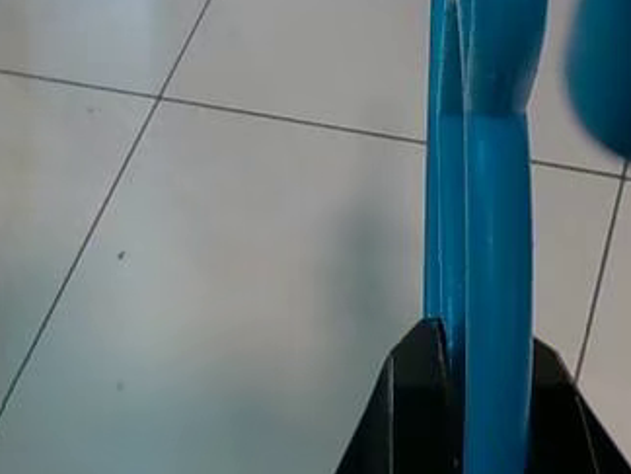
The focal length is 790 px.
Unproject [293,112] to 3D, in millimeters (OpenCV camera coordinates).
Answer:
(-26, -152, 970)

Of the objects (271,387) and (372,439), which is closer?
(372,439)

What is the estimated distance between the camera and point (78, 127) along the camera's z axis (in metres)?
1.051

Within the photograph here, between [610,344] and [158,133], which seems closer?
[610,344]

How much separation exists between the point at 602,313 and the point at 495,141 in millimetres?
753

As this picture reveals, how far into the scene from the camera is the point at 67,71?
1.103 m

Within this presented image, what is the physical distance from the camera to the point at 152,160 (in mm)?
998

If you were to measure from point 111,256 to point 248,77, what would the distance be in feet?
0.913

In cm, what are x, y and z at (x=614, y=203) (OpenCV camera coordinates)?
(31.6, -3.5, 80.7)

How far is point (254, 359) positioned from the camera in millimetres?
851

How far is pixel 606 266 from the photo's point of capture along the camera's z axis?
0.780 meters

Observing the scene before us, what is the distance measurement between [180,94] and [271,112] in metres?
0.132

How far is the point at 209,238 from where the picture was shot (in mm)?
928

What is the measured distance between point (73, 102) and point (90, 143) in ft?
0.255

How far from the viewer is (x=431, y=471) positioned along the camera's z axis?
7.0 cm

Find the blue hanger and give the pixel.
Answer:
(480, 170)

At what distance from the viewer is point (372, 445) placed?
75mm

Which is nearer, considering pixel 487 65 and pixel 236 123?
pixel 487 65
